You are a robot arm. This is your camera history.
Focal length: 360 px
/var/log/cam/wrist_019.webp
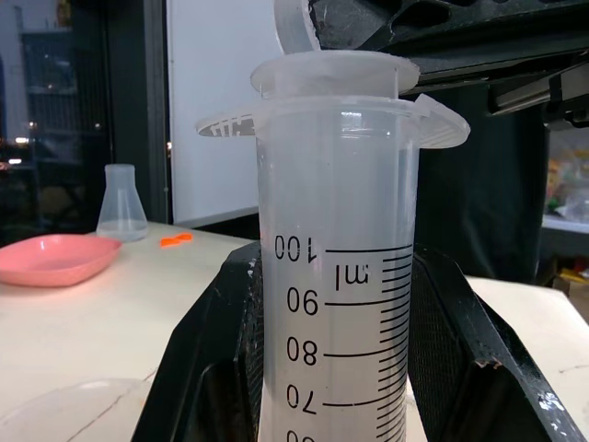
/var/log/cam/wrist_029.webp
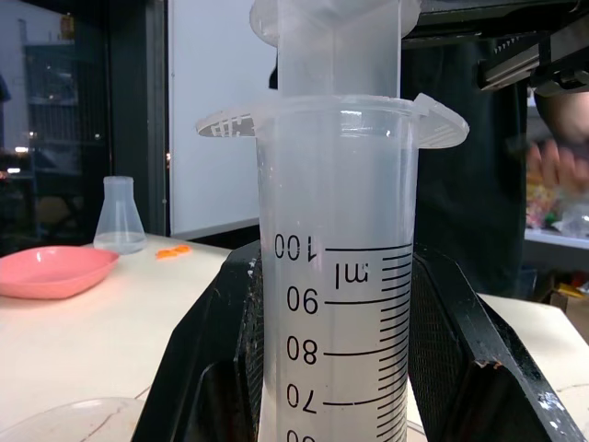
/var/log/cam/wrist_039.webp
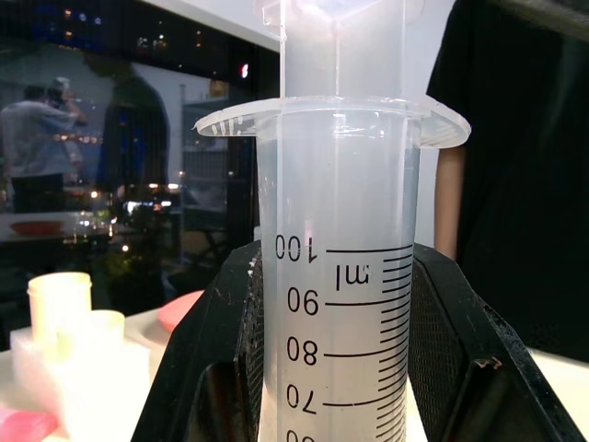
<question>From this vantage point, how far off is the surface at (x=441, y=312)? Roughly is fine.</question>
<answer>around 67 mm</answer>
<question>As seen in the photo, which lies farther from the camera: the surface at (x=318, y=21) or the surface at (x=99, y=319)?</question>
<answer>the surface at (x=99, y=319)</answer>
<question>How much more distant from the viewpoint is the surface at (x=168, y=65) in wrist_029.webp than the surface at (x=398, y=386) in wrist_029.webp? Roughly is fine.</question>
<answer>around 957 mm</answer>
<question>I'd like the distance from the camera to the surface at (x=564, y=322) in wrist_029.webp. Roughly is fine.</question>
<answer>around 535 mm</answer>
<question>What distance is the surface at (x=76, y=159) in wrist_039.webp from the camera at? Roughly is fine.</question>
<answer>around 955 mm</answer>
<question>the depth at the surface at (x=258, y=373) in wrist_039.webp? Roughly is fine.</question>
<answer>around 75 mm</answer>
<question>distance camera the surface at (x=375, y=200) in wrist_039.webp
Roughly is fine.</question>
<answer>around 72 mm</answer>
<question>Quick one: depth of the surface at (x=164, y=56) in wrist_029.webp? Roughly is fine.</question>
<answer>around 1027 mm</answer>
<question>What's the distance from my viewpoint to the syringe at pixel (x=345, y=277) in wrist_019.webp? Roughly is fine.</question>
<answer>around 71 mm</answer>
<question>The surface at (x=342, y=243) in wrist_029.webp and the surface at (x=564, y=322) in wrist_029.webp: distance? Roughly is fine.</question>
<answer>around 626 mm</answer>
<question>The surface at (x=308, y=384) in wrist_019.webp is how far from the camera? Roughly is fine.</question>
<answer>around 75 mm</answer>
